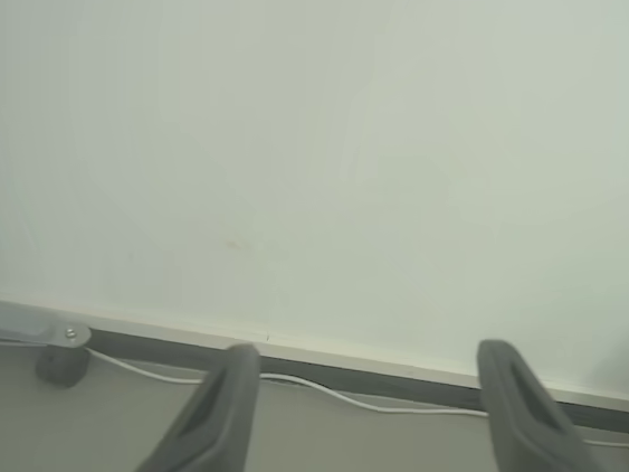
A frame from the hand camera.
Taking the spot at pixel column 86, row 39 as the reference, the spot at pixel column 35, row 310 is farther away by 16.0 cm.
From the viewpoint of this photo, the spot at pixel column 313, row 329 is 75.7 cm away.
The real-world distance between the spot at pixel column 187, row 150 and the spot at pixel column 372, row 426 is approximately 43.3 cm.
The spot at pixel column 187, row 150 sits 64.4 cm from the camera.
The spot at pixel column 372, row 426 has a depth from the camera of 74.0 cm.
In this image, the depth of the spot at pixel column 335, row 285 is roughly 71.6 cm.
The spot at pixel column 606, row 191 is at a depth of 61.1 cm.
